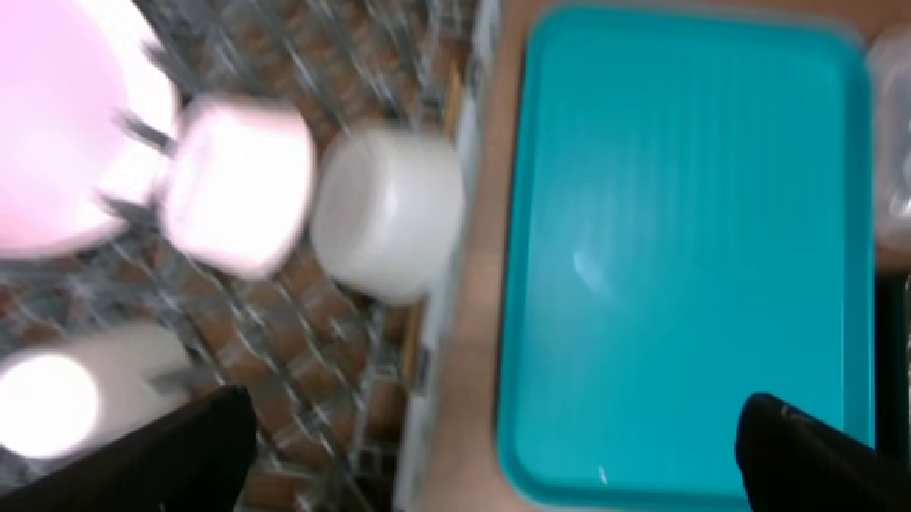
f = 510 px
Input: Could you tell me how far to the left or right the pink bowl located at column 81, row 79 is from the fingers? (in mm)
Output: The left/right displacement of the pink bowl located at column 81, row 79 relative to the tool tip is 269 mm to the left.
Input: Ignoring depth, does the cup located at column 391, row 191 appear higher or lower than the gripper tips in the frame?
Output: In the frame, the cup located at column 391, row 191 appears higher than the gripper tips.
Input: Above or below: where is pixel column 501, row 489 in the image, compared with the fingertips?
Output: In the image, pixel column 501, row 489 is below the fingertips.
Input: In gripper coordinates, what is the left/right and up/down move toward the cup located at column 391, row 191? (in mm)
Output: The alignment correction needed for the cup located at column 391, row 191 in the gripper frame is 59 mm to the left and 31 mm down.
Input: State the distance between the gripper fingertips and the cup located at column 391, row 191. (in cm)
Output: Right now, the cup located at column 391, row 191 is 20.3 cm from the gripper tips.
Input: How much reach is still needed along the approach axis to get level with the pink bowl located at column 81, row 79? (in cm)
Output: Along where the gripper points, the separation between its tips and the pink bowl located at column 81, row 79 is 26.2 cm.
